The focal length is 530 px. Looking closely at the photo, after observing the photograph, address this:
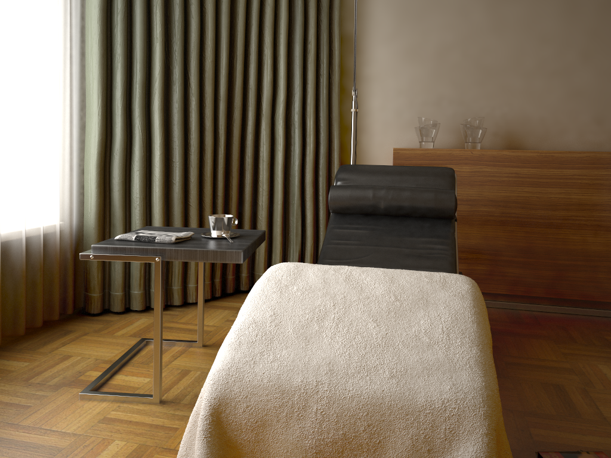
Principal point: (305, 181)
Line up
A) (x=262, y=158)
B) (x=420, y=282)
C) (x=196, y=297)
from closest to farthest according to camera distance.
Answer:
(x=420, y=282)
(x=196, y=297)
(x=262, y=158)

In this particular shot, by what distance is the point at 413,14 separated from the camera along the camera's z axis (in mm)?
3450

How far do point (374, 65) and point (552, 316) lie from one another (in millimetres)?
1869

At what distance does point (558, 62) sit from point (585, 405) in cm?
218

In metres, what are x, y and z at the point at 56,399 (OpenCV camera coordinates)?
(-0.83, 0.73, 1.76)

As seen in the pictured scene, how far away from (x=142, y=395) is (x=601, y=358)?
73.9 inches

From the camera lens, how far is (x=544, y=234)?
2.91m

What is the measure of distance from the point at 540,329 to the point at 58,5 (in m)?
2.78

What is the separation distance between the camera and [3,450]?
1.46 metres

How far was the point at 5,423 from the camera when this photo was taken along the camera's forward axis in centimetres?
160

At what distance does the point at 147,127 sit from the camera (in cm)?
278

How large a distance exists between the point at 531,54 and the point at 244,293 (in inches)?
91.0

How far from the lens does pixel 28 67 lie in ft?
7.54

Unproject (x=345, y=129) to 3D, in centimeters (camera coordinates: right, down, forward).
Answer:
(27, -35, 358)

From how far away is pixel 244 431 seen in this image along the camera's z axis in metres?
1.08

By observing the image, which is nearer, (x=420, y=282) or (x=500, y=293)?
(x=420, y=282)

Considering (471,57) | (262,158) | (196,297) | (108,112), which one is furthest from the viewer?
(471,57)

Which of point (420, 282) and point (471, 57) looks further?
point (471, 57)

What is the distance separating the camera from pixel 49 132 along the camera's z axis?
7.96 ft

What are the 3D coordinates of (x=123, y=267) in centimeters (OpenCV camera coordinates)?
(-93, 44, 270)

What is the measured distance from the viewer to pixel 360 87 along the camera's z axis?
11.6 ft

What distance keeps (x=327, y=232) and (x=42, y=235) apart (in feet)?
4.20
